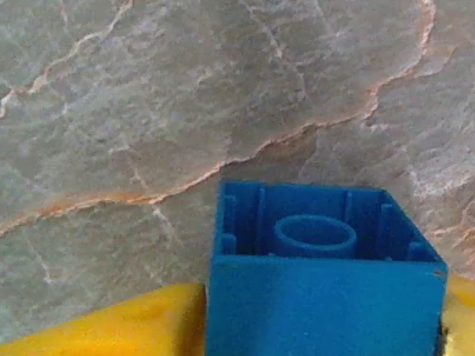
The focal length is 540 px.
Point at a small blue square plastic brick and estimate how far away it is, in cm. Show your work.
Pixel: (325, 297)
Endpoints: (209, 305), (438, 320)
Size in the image = sqrt((438 - 209)**2 + (320 - 305)**2) = 229 px
Physical size ~ 3.1 cm
Depth = focal length * physical size / size in the image = 540 * 3.1 / 229 = 7.3 cm
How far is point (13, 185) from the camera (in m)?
0.093
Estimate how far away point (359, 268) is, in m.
0.070
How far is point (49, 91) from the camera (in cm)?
9.1
